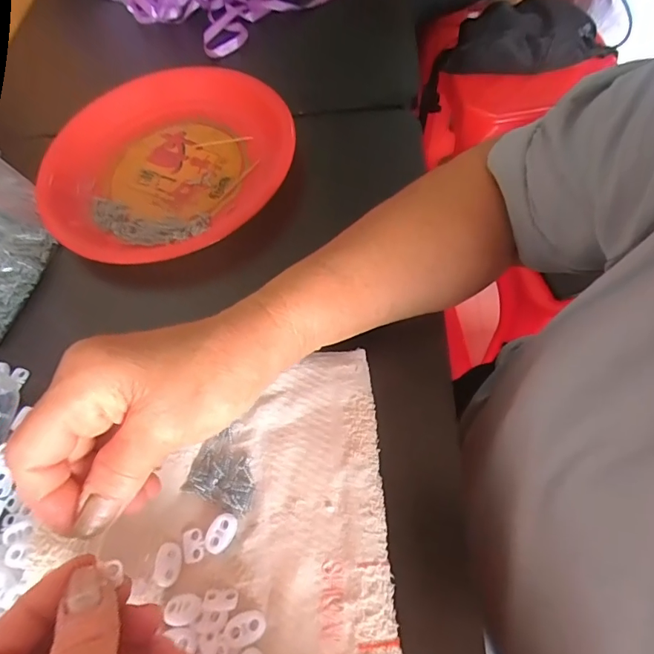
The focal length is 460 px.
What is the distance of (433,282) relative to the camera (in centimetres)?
29.2

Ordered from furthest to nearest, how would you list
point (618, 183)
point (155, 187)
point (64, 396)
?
1. point (155, 187)
2. point (618, 183)
3. point (64, 396)

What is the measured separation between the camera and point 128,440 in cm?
20.4

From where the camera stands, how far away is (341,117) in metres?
0.441

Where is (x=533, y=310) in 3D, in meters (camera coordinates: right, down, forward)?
(0.286, -0.023, 0.618)

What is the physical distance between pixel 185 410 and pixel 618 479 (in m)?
0.194

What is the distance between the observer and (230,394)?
0.216 metres

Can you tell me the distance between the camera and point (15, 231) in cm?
39.8

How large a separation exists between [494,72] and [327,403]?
799 mm

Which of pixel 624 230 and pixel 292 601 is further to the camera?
pixel 292 601

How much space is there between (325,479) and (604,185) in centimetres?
22.8

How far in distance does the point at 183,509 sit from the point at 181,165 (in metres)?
0.303

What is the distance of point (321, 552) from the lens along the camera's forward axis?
27.0cm

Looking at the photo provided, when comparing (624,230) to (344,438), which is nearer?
(624,230)

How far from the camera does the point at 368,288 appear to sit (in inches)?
10.52

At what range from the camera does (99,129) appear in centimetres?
44.9

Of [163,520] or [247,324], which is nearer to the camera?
[247,324]

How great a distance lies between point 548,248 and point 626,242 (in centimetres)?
5.6

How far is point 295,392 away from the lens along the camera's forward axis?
317mm

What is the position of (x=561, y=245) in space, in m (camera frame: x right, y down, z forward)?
(0.146, -0.051, 0.276)

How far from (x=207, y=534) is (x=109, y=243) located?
0.832 feet

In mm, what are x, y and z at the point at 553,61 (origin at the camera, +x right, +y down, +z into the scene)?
(406, -476, 784)

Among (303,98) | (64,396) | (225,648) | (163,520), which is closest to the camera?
(64,396)
